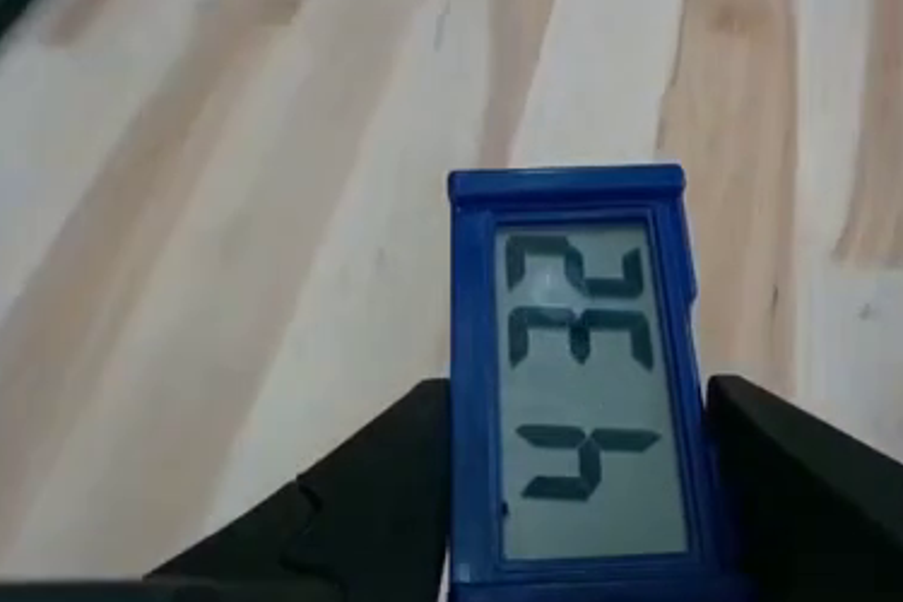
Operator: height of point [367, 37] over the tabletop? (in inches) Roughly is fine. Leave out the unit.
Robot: 0
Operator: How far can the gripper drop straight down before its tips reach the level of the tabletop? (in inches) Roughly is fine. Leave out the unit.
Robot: 3
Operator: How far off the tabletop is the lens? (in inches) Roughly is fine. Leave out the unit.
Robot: 7
